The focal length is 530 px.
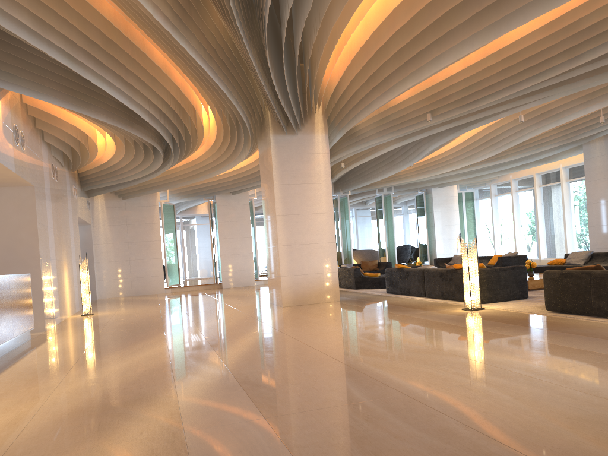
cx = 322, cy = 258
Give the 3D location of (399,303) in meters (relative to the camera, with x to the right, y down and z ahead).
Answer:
(1.46, 0.84, 9.88)

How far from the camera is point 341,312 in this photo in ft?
29.8

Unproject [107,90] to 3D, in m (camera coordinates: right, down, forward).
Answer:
(-3.01, -2.35, 7.38)

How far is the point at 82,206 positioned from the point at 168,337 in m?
10.5

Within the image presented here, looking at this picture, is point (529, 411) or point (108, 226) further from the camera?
point (108, 226)

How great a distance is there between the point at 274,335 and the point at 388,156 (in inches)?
412

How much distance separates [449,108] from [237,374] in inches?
289

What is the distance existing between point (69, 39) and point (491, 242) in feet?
66.2

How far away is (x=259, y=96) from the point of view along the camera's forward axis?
9.82 metres

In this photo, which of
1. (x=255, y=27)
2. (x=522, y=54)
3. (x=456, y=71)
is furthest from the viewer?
(x=456, y=71)

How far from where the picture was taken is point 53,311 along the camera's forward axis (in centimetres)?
1031

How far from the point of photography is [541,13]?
5871 mm

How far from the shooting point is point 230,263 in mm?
19961

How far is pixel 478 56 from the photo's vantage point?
839 centimetres

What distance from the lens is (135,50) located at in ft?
23.5

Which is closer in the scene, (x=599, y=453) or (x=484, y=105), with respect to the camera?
(x=599, y=453)

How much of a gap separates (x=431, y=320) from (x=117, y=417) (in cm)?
463

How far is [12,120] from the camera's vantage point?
8.17 m

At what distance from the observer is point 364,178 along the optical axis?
19341mm

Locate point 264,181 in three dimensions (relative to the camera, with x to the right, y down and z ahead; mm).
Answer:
(-1265, -1687, 11536)

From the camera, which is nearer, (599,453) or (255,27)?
(599,453)

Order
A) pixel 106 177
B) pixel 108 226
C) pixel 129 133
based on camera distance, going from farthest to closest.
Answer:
1. pixel 108 226
2. pixel 106 177
3. pixel 129 133

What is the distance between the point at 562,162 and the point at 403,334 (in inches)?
600
